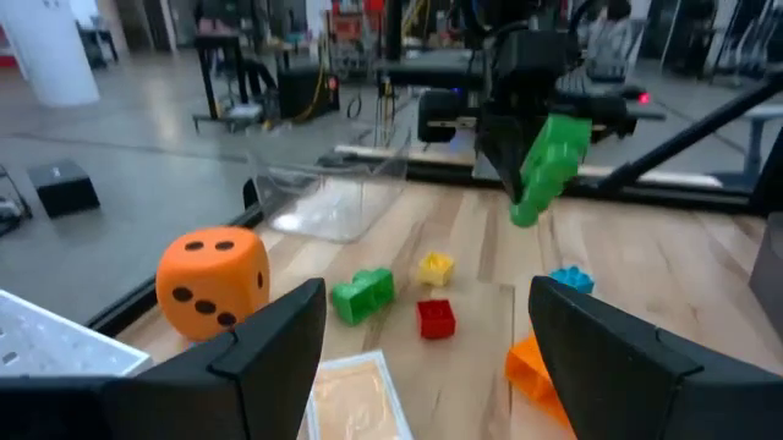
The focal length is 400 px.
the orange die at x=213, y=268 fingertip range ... 280 millimetres
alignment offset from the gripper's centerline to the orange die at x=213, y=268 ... 165 millimetres left, 95 millimetres down
